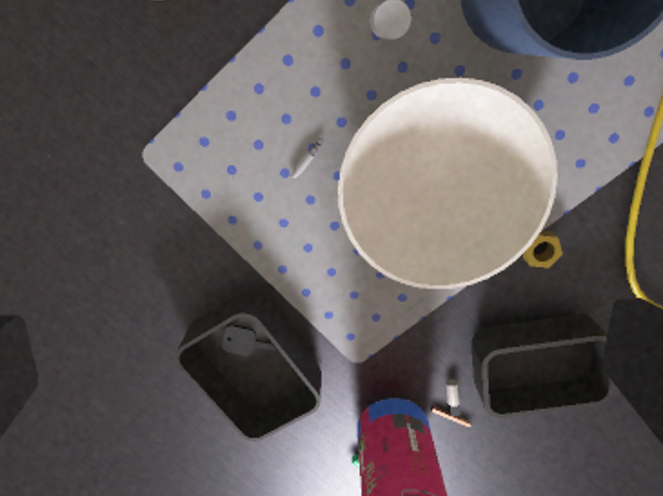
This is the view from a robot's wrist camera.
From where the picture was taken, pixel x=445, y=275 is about 37.4 cm away.
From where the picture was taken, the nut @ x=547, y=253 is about 40.8 cm away.
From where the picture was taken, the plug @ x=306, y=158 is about 37.7 cm away.
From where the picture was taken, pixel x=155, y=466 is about 49.9 cm away.
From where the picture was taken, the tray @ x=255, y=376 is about 45.7 cm away.
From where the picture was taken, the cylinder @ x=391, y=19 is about 31.6 cm away.
